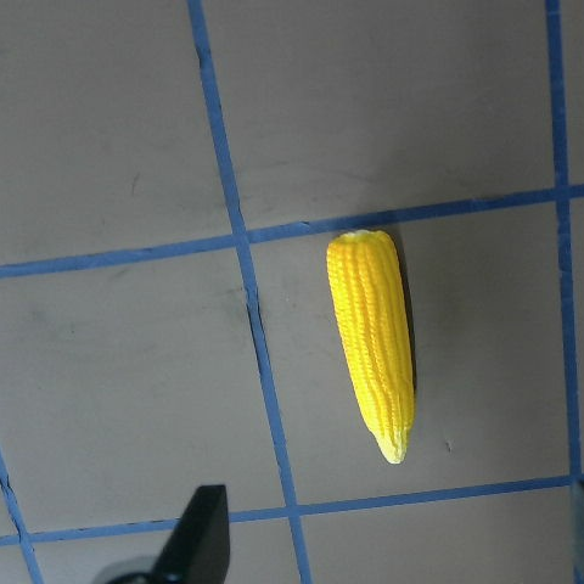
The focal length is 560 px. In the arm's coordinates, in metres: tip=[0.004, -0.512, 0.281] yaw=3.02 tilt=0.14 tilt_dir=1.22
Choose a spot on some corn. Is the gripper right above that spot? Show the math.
Corn: at (363, 264)
Where the gripper would land: (380, 295)
Gap right in the image ≈ -0.012 m
Gap up in the image ≈ 0.022 m
Image right, in the arm's axes = (cos(yaw), sin(yaw)) = (cos(3.02), sin(3.02)) = (-0.993, 0.121)
Image up, in the arm's axes = (-sin(yaw), cos(yaw)) = (-0.121, -0.993)
Move = gap right × image right + gap up × image up = -0.012 × (-0.993, 0.121) + 0.022 × (-0.121, -0.993) = (0.009, -0.023) m
Target = tip + move = (0.004, -0.512) + (0.009, -0.023) = (0.013, -0.535) m
Length of the move = √(0.009² + (-0.023)²) = 0.025 m
Lined up (within 0.02 m)? 0.025 ≥ 0.02, so no
